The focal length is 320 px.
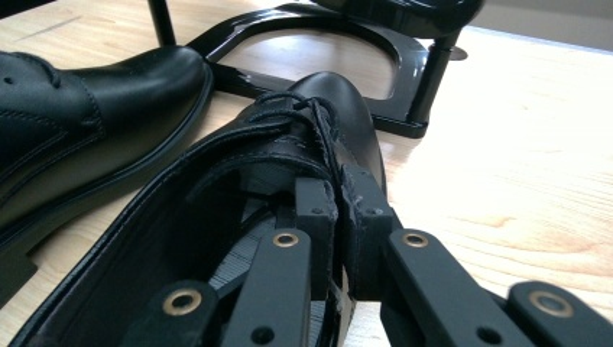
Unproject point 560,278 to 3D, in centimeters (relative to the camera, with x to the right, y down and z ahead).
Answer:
(15.2, 6.3, 18.6)

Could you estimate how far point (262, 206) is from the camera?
0.180 m

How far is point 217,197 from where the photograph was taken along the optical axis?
0.141 meters

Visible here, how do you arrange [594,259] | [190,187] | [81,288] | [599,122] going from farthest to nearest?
[599,122] → [594,259] → [190,187] → [81,288]

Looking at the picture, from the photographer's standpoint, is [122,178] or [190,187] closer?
[190,187]

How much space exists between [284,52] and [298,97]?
0.866ft

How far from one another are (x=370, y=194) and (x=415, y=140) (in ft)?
0.660

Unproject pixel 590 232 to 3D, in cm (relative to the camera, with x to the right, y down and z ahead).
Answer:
(19.3, 4.0, 21.2)

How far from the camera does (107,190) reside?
0.649 ft

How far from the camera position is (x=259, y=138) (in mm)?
110

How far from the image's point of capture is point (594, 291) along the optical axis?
0.596 feet

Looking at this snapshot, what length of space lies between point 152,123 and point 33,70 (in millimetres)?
66

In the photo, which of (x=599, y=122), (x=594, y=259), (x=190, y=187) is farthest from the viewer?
(x=599, y=122)

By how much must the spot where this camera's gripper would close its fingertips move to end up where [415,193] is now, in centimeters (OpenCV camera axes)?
(7.1, 0.8, 11.6)

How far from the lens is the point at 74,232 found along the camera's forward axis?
19.3cm

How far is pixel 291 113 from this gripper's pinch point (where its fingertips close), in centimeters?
3.3

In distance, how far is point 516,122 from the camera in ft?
0.974

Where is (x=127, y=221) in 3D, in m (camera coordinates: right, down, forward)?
(-0.048, 0.013, 0.085)

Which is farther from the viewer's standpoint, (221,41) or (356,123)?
(221,41)

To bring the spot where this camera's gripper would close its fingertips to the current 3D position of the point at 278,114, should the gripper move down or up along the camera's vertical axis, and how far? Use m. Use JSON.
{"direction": "up", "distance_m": 0.029}

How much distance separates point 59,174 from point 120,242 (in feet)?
0.393

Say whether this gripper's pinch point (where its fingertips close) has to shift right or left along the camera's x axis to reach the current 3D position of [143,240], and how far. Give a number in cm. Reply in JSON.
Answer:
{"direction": "left", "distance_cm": 5.7}

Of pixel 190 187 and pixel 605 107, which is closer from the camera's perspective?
pixel 190 187

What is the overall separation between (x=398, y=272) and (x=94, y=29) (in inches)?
18.96

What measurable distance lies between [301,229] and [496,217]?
0.193 metres

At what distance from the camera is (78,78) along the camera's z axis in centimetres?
17.7

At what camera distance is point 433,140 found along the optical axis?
0.271 m
